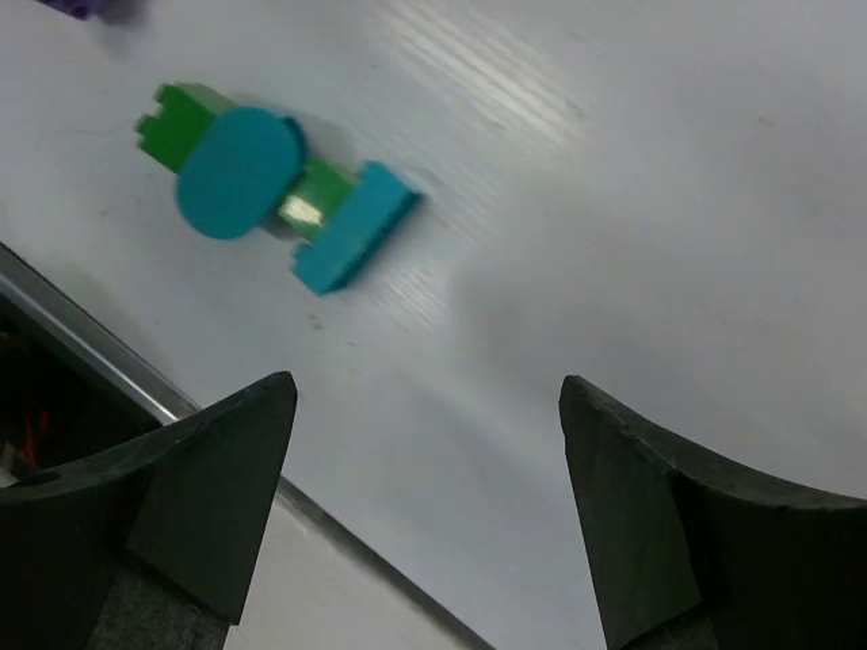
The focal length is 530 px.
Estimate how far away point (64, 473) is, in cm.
8.0
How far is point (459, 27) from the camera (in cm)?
23.4
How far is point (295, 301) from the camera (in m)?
0.272
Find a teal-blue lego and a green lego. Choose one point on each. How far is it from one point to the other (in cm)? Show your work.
Teal-blue lego: at (381, 202), depth ≈ 22.2 cm
Green lego: at (172, 132), depth ≈ 21.9 cm
Gap in the image plane ≈ 9.1 cm
Depth gap = 22.2 - 21.9 = 0.3 cm
Total distance = √(gap in the image plane² + depth gap²) = √(9.1² + 0.3²) = 9.1 cm
